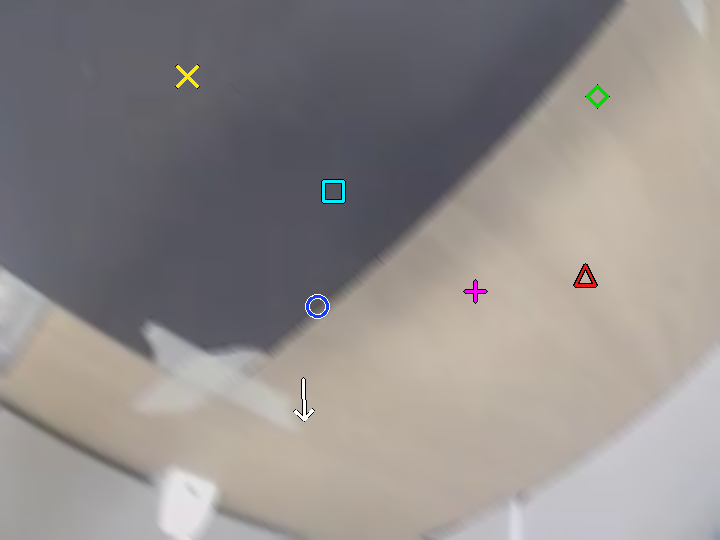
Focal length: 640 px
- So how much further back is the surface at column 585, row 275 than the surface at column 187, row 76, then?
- around 8.1 cm
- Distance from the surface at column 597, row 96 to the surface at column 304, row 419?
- around 26.6 cm
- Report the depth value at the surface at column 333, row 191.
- around 28.4 cm
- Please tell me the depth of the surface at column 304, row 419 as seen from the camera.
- around 39.4 cm
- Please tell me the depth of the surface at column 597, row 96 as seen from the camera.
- around 25.8 cm
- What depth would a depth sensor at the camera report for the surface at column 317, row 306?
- around 32.8 cm
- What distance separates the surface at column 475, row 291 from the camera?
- around 32.7 cm
